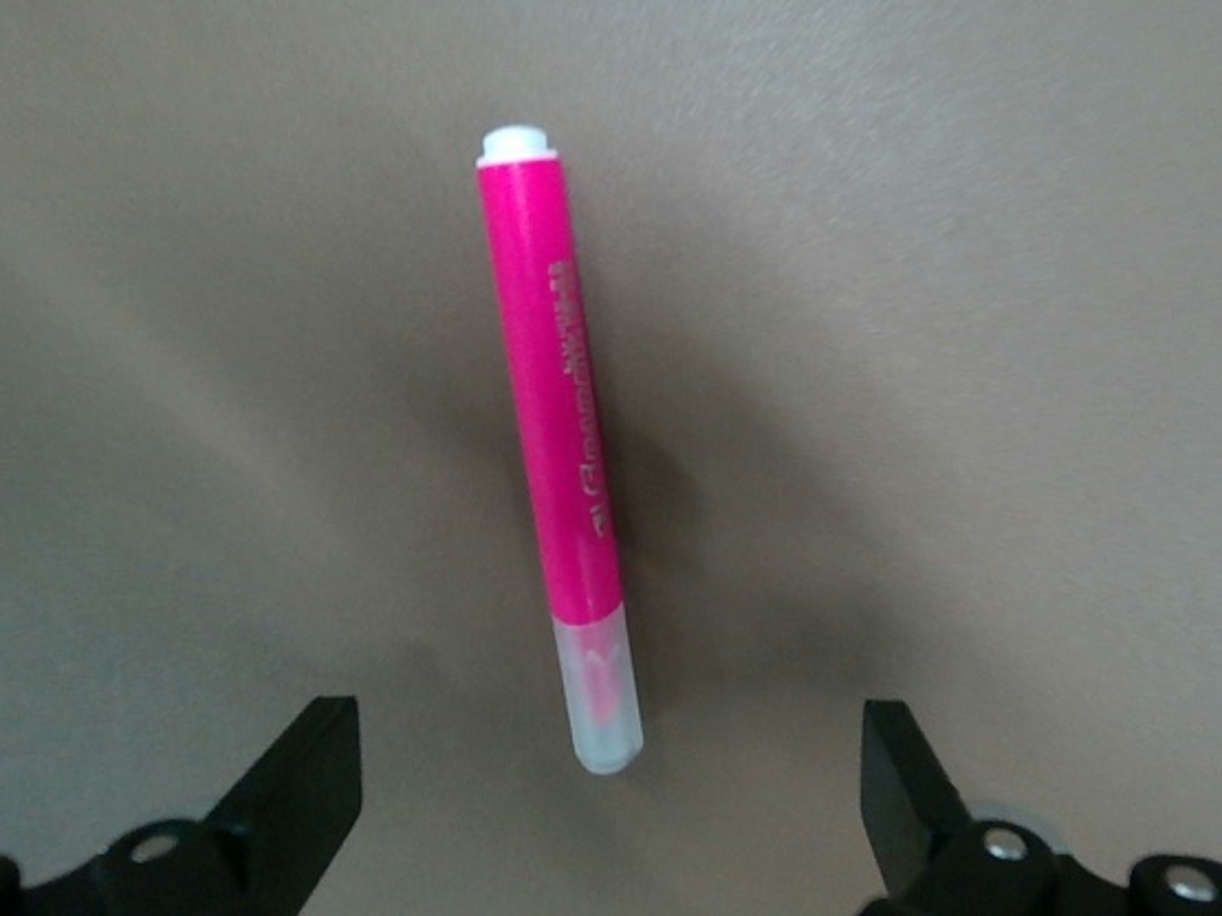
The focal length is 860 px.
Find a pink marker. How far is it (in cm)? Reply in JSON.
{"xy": [520, 172], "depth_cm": 14.8}
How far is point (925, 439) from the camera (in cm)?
17.8
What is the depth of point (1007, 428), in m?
0.177
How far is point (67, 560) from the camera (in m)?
0.188
